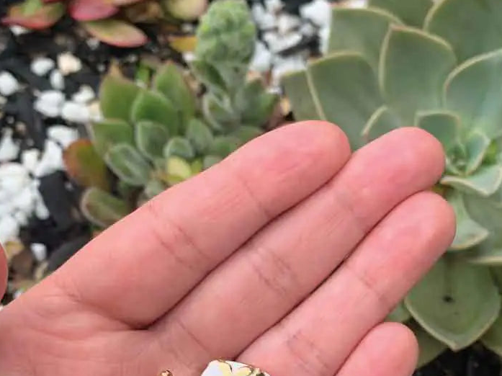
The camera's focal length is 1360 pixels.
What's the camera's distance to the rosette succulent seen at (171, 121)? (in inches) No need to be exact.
17 in
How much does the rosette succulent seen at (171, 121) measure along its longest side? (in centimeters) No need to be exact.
7 cm
